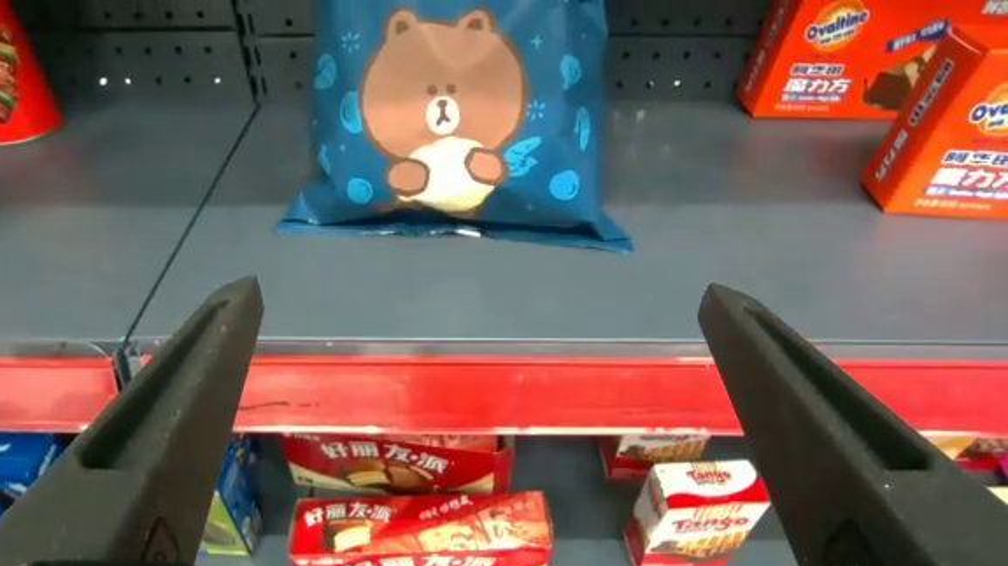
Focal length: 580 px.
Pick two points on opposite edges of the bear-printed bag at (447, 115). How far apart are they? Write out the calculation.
Real size ≈ 14.6 cm
Edge pixels: (312, 108), (601, 125)
Size in pixels = sqrt((601 - 312)^2 + (125 - 108)^2) = 289 px
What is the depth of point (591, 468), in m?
0.641
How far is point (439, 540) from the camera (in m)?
0.471
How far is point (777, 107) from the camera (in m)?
0.426
